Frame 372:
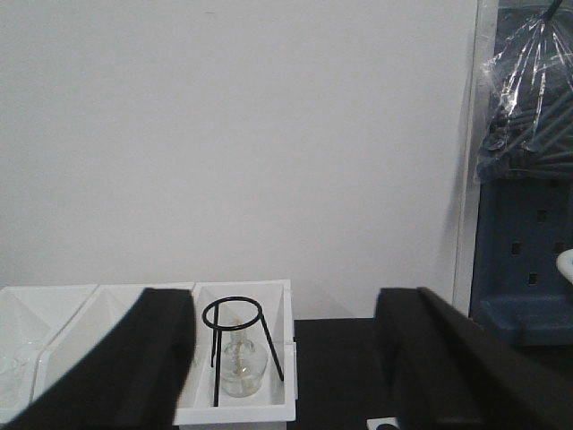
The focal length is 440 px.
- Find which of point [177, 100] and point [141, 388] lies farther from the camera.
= point [177, 100]
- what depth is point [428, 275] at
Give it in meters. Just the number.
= 0.789
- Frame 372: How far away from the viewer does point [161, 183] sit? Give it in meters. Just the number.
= 0.744
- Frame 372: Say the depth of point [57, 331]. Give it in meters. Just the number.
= 0.611
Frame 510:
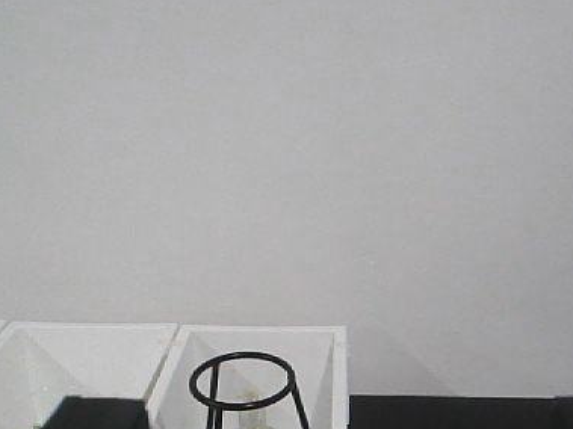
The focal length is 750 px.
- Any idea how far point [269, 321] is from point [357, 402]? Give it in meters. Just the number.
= 0.128
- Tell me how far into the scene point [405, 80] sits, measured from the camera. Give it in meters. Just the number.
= 0.679
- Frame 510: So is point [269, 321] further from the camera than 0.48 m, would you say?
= Yes.
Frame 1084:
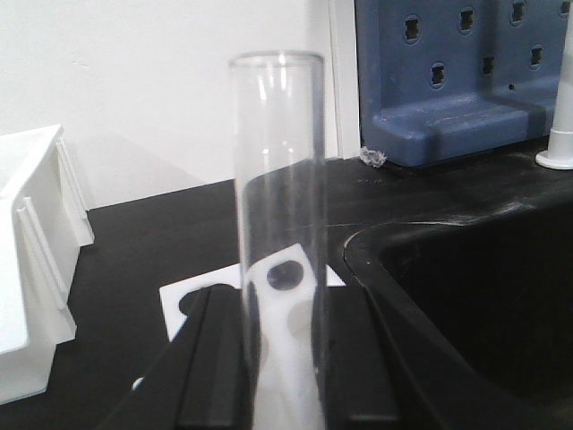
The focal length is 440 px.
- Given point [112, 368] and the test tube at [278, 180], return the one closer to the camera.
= test tube at [278, 180]
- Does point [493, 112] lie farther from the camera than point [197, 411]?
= Yes.
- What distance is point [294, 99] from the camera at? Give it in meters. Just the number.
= 0.089
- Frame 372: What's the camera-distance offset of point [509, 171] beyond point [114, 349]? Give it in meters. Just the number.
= 0.542
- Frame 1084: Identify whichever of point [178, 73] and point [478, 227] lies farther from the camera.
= point [178, 73]
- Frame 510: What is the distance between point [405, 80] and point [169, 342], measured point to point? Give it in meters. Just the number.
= 0.319
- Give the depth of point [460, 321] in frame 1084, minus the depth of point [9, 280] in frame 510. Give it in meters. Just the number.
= -0.356
